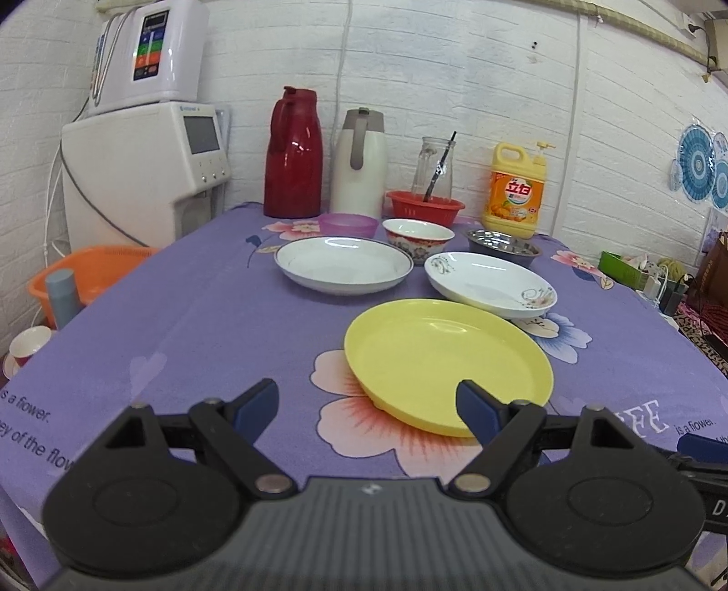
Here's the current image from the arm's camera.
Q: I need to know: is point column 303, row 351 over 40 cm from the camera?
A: No.
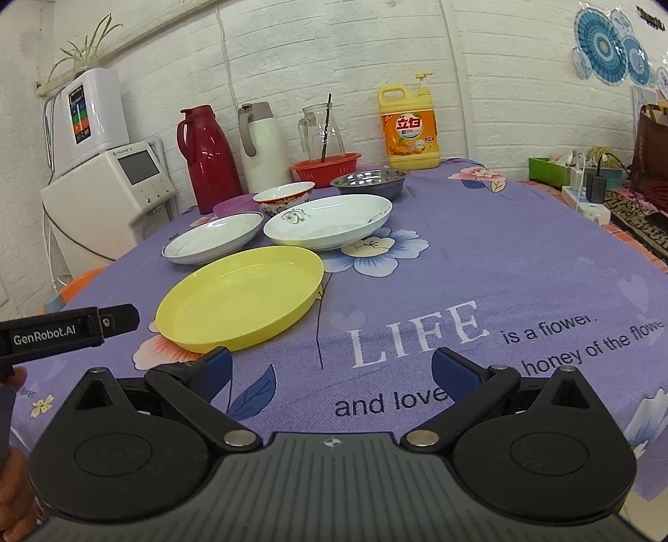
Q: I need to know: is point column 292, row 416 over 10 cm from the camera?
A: Yes.
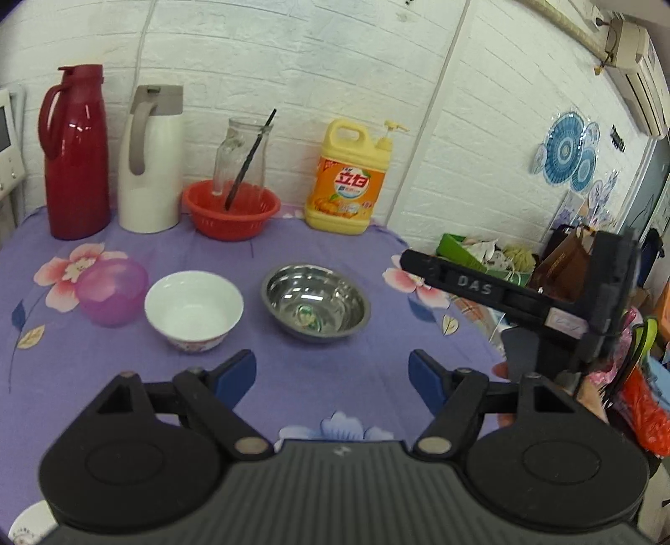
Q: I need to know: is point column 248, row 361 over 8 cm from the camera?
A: Yes.
